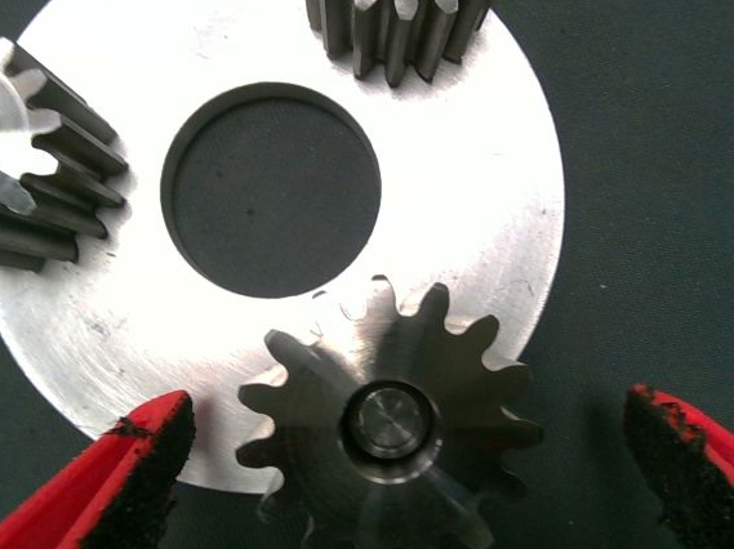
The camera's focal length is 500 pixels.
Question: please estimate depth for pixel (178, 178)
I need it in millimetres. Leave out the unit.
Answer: 117

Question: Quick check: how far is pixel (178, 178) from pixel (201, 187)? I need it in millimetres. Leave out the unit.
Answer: 6

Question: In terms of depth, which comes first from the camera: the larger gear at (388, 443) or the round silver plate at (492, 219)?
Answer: larger gear

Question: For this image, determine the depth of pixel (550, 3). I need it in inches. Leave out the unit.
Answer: 4.9

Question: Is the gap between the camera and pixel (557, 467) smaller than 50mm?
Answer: no

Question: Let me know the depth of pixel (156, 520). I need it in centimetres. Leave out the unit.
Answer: 8.1

